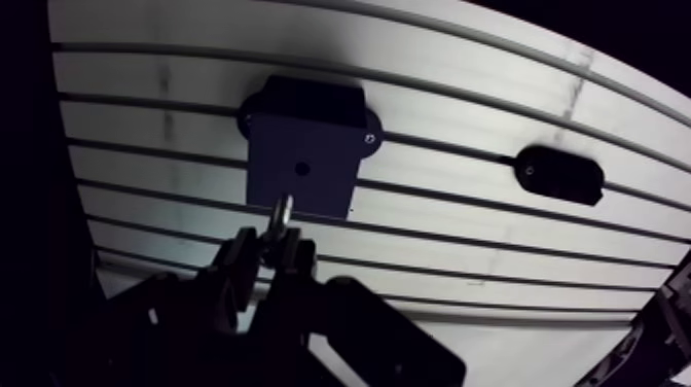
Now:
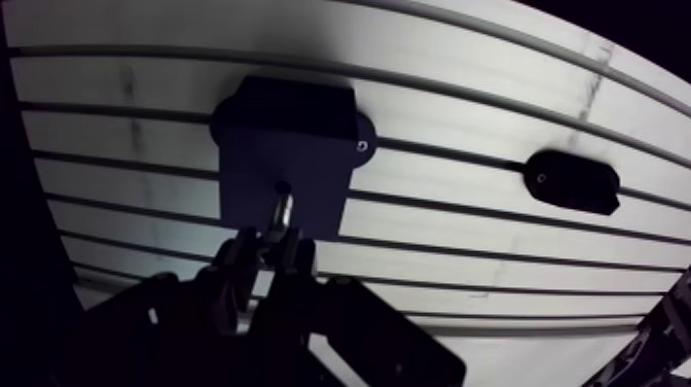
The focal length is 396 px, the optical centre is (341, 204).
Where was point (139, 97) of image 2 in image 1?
[173, 91]
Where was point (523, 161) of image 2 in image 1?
[513, 155]
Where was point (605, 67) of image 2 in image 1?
[587, 71]
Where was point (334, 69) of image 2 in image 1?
[346, 71]
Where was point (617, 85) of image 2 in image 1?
[598, 87]
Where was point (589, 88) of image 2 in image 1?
[572, 89]
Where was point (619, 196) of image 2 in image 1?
[605, 189]
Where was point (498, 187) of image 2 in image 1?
[491, 179]
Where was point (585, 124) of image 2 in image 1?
[569, 122]
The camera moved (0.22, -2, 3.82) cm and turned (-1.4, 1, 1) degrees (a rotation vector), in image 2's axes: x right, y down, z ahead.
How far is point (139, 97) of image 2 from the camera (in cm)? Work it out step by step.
Same point in image 1: (173, 91)
Lens distortion: too large to triangulate
Depth by eye ≈ 25.6 cm
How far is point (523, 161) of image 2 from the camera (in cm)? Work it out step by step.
Same point in image 1: (513, 155)
Lens distortion: too large to triangulate
Depth by eye ≈ 29.3 cm
